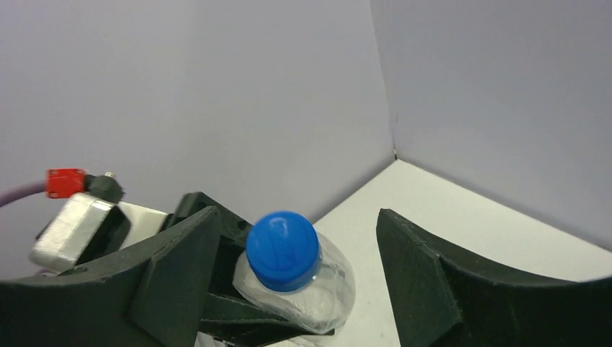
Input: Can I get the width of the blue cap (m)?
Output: approximately 0.029 metres
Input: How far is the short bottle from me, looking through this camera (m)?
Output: approximately 0.123 metres
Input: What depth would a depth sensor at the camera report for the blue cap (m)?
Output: approximately 0.124 metres
